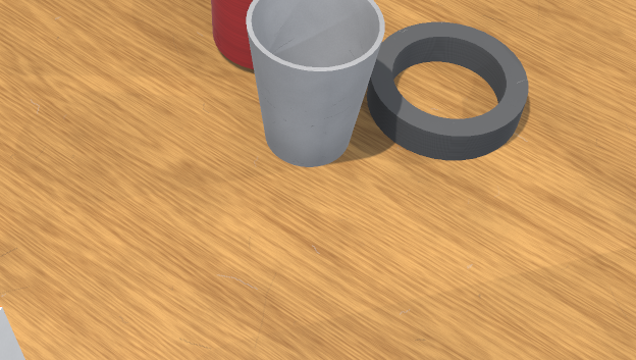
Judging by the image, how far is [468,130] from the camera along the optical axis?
1.858 ft

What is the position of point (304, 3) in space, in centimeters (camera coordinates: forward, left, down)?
(54.5, 0.8, -10.7)

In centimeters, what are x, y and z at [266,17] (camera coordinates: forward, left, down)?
(53.5, 3.1, -9.6)

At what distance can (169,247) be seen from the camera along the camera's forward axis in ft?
1.73

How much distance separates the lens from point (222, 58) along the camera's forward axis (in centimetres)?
62.7

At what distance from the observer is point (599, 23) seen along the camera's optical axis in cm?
67.2

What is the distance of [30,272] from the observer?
0.51m

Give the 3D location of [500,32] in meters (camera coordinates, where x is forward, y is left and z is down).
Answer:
(0.660, -0.134, -0.108)

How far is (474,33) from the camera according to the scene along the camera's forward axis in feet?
2.04

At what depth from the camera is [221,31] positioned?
605 millimetres

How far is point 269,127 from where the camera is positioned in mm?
556

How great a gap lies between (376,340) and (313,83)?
5.77 inches

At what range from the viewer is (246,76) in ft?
2.02
